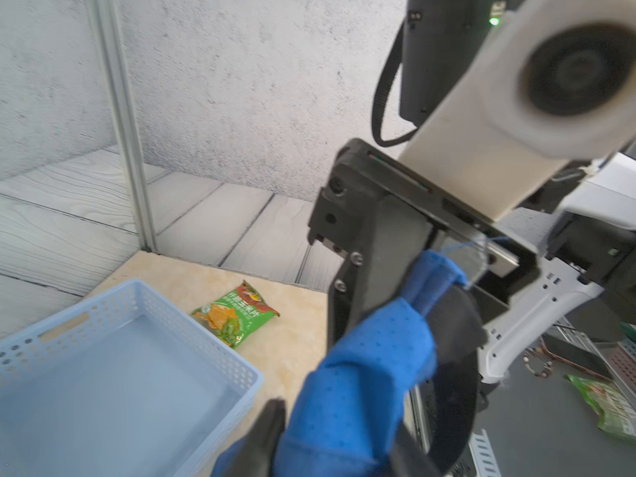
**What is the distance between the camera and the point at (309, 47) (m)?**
0.506 meters

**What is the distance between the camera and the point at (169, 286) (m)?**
0.622 meters

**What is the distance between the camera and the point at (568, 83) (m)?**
0.062 meters

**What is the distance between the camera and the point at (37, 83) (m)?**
0.432 meters

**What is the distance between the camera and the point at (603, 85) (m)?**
0.059 meters

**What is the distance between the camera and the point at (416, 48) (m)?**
0.141 meters

